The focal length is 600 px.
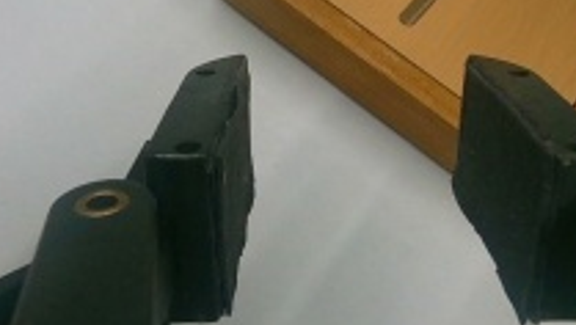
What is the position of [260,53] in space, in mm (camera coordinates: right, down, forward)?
(-8, -34, 186)

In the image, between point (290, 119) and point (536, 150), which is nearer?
point (536, 150)

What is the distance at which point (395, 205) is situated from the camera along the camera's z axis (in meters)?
0.170

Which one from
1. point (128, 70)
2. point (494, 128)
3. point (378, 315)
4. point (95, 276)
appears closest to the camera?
point (95, 276)

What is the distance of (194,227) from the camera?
83 millimetres

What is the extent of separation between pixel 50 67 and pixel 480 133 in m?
0.129

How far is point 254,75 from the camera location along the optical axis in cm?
18.2

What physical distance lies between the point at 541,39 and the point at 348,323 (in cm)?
10.5

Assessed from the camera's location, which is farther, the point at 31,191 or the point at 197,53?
the point at 197,53

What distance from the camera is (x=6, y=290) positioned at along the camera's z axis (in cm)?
7.3

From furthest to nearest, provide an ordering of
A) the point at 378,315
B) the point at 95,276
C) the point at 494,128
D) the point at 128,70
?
1. the point at 128,70
2. the point at 378,315
3. the point at 494,128
4. the point at 95,276

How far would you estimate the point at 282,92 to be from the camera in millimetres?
181

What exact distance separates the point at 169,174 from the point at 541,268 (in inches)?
2.04

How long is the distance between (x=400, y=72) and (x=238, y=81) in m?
0.077

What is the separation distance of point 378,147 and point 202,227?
0.103m

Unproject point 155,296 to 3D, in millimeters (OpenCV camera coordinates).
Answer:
(-14, 14, 65)

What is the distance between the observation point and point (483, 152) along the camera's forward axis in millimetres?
95

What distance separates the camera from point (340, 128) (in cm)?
17.8

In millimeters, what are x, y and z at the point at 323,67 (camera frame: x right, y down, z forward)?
(11, -29, 181)

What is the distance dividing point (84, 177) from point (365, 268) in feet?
0.257

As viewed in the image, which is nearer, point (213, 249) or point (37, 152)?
point (213, 249)

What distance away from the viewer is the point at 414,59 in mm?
170

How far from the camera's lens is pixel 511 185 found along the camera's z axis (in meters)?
0.086
